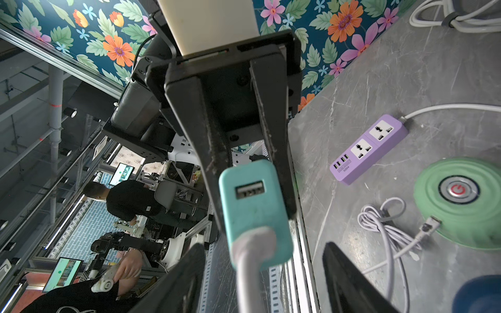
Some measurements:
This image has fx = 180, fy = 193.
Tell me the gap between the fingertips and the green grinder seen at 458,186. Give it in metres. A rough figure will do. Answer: 0.23 m
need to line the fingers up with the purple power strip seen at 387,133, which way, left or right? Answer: right
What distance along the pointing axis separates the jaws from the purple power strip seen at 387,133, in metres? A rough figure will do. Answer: 0.26 m
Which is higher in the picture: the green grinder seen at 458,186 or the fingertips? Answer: the green grinder seen at 458,186
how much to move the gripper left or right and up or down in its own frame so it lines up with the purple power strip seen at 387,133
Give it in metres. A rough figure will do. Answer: right 0.25 m, down 0.04 m
